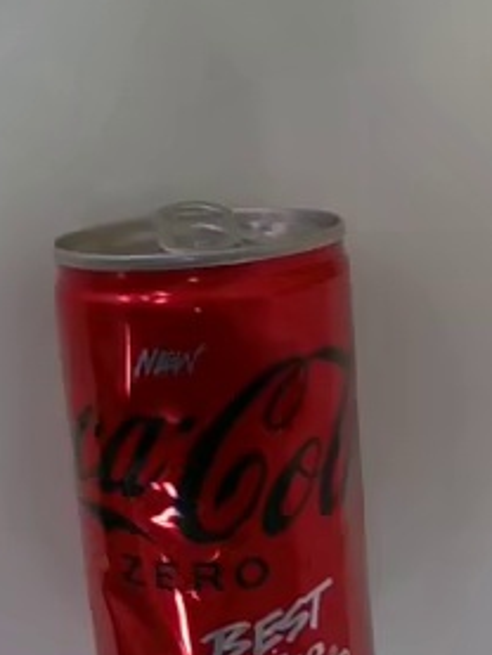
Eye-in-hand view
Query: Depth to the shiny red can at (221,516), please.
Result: 15.2 cm
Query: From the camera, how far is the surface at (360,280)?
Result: 20.2 cm
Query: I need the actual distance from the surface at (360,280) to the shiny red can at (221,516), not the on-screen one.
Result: 7.0 cm
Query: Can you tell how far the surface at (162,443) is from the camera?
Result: 15.0 cm
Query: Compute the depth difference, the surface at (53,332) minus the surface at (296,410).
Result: 4.1 cm
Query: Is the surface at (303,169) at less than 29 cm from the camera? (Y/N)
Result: Y
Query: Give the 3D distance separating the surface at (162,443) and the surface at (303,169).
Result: 7.2 cm
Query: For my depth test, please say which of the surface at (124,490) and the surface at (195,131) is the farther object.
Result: the surface at (195,131)
